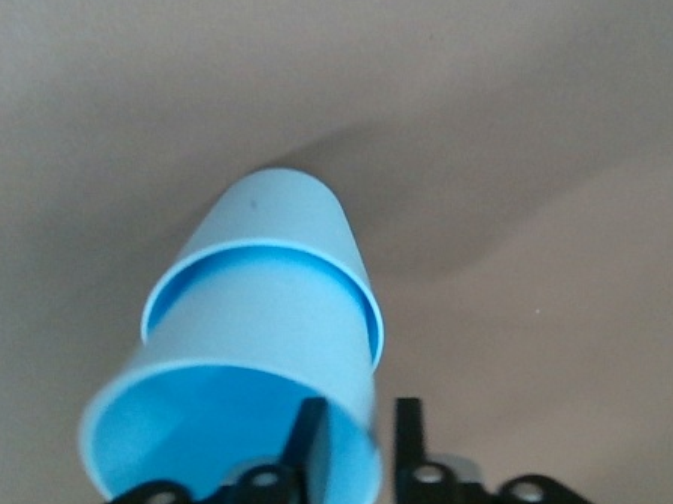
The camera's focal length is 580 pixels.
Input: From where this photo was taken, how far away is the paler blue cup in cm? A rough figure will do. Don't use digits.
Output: fourteen centimetres
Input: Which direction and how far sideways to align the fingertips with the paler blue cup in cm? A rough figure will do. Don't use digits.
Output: left: two centimetres
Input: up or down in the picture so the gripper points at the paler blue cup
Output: up
